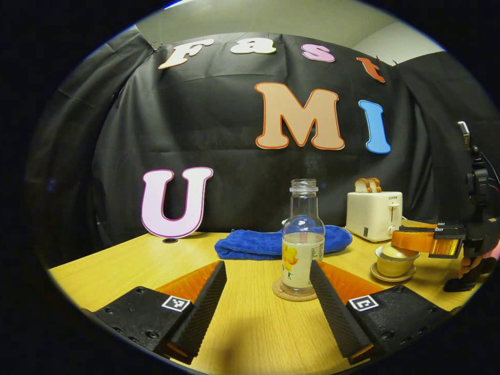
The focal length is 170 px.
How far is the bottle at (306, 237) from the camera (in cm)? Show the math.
Real size ≈ 5.4 cm
Edges: (282, 237), (324, 238)
Apparent size = sqrt((324 - 282)^2 + (238 - 237)^2) = 42 px
Distance = focal length * real size / apparent size = 170 * 5.4 / 42 = 21.9 cm
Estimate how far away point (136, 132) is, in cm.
50.0
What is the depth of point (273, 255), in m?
0.361
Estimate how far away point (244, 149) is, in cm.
58.2
